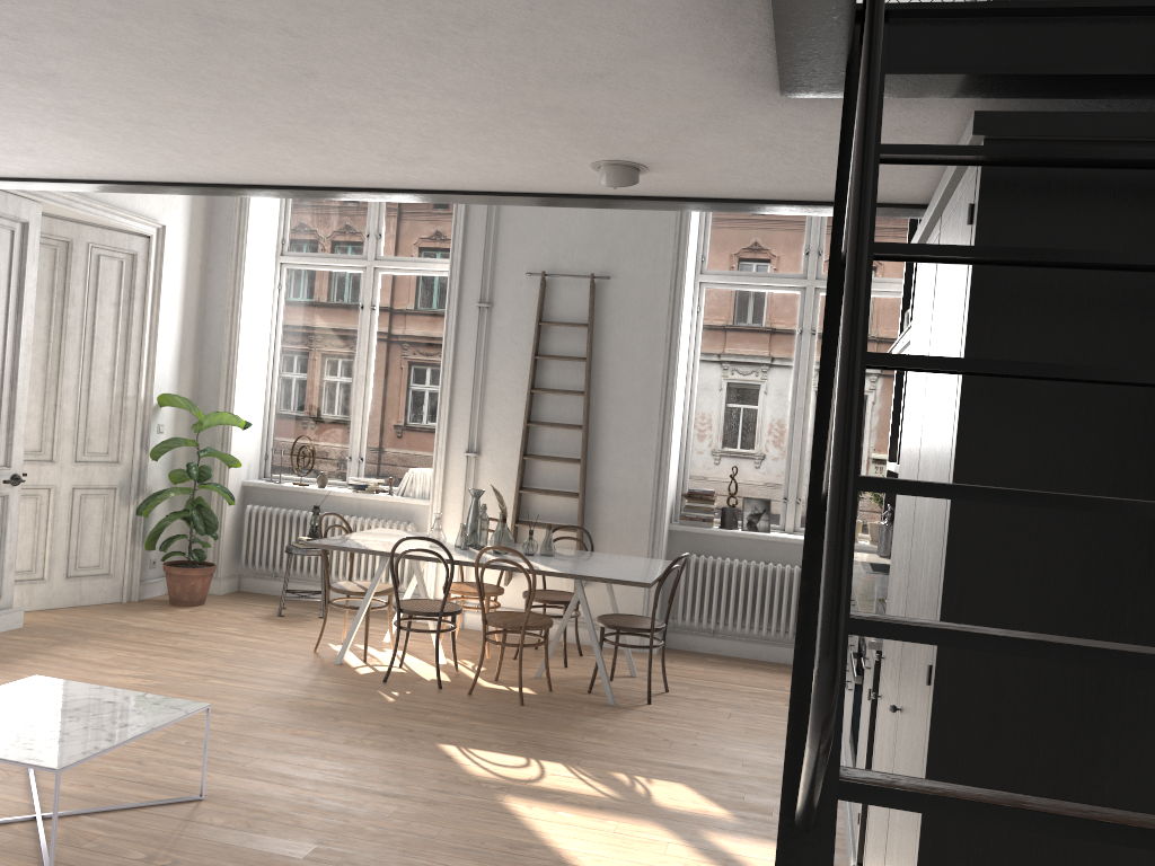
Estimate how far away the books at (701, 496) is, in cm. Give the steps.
Edges: (682, 496), (716, 496)
Real size ≈ 26.1 cm
Apparent size = 716 − 682 = 34 px
Focal length ≈ 1000 px
Distance = focal length × real size / apparent size = 1000 × 26.1 / 34 = 767.6 cm
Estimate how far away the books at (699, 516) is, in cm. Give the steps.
Edges: (679, 516), (715, 517)
Real size ≈ 27.1 cm
Apparent size = √((715 − 679)² + (517 − 516)²) = 36 px
Distance = focal length × real size / apparent size = 1000 × 27.1 / 36 = 752.8 cm
